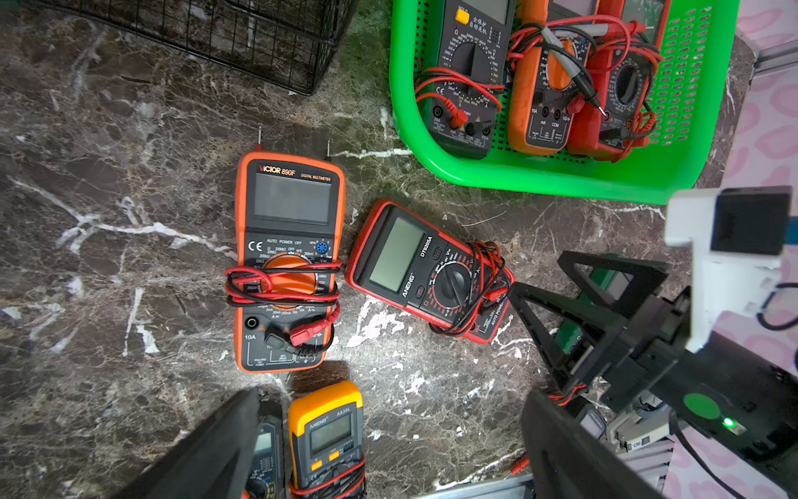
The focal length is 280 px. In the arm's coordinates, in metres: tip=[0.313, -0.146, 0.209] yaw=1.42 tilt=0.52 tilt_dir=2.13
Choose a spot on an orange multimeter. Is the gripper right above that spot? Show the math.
Orange multimeter: pixel (281, 288)
Going straight down, the gripper lands at: (319, 290)
Gap right in the picture ≈ -0.029 m
Gap up in the picture ≈ 0.005 m
Picture right, in the arm's axes = (cos(yaw), sin(yaw)) = (cos(1.42), sin(1.42)) = (0.150, 0.989)
Picture up, in the arm's axes = (-sin(yaw), cos(yaw)) = (-0.989, 0.150)
Move = gap right × picture right + gap up × picture up = -0.029 × (0.150, 0.989) + 0.005 × (-0.989, 0.150) = (-0.009, -0.028) m
Target = tip + move = (0.313, -0.146) + (-0.009, -0.028) = (0.304, -0.174) m
Length of the move = √((-0.009)² + (-0.028)²) = 0.029 m
Lined up (within 0.02 m)? 0.029 ≥ 0.02, so no
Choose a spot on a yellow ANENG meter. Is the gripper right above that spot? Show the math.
Yellow ANENG meter: pixel (325, 416)
Going straight down, the gripper lands at: (319, 290)
Gap right in the picture ≈ 0.002 m
Gap up in the picture ≈ -0.115 m
Picture right, in the arm's axes = (cos(yaw), sin(yaw)) = (cos(1.42), sin(1.42)) = (0.150, 0.989)
Picture up, in the arm's axes = (-sin(yaw), cos(yaw)) = (-0.989, 0.150)
Move = gap right × picture right + gap up × picture up = 0.002 × (0.150, 0.989) + (-0.115) × (-0.989, 0.150) = (0.114, -0.015) m
Target = tip + move = (0.313, -0.146) + (0.114, -0.015) = (0.427, -0.161) m
Length of the move = √(0.114² + (-0.015)²) = 0.115 m
Lined up (within 0.02 m)? 0.115 ≥ 0.02, so no
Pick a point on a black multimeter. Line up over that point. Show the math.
Black multimeter: pixel (469, 26)
Going straight down, the gripper lands at: (319, 290)
Gap right in the picture ≈ 0.140 m
Gap up in the picture ≈ 0.212 m
Picture right, in the arm's axes = (cos(yaw), sin(yaw)) = (cos(1.42), sin(1.42)) = (0.150, 0.989)
Picture up, in the arm's axes = (-sin(yaw), cos(yaw)) = (-0.989, 0.150)
Move = gap right × picture right + gap up × picture up = 0.140 × (0.150, 0.989) + 0.212 × (-0.989, 0.150) = (-0.189, 0.170) m
Target = tip + move = (0.313, -0.146) + (-0.189, 0.170) = (0.124, 0.024) m
Length of the move = √((-0.189)² + 0.170²) = 0.254 m
Lined up to begin with (within 0.02 m)? 0.254 ≥ 0.02, so no
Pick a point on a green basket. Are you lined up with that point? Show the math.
Green basket: pixel (661, 169)
Going straight down, the gripper lands at: (319, 290)
Gap right in the picture ≈ 0.378 m
Gap up in the picture ≈ 0.102 m
Picture right, in the arm's axes = (cos(yaw), sin(yaw)) = (cos(1.42), sin(1.42)) = (0.150, 0.989)
Picture up, in the arm's axes = (-sin(yaw), cos(yaw)) = (-0.989, 0.150)
Move = gap right × picture right + gap up × picture up = 0.378 × (0.150, 0.989) + 0.102 × (-0.989, 0.150) = (-0.044, 0.389) m
Target = tip + move = (0.313, -0.146) + (-0.044, 0.389) = (0.269, 0.243) m
Length of the move = √((-0.044)² + 0.389²) = 0.391 m
Lined up (within 0.02 m)? 0.391 ≥ 0.02, so no
